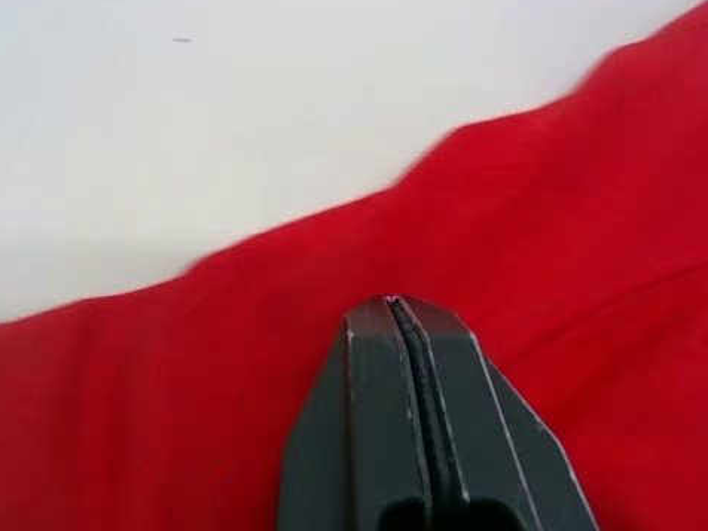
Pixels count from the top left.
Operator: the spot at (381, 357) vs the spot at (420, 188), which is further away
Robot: the spot at (420, 188)
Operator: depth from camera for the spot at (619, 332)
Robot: around 10.0 cm
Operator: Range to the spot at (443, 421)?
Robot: around 6.3 cm
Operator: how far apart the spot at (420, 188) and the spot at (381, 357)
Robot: around 5.4 cm
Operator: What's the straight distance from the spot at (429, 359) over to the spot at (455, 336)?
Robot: around 0.5 cm
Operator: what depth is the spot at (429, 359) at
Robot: around 7.0 cm
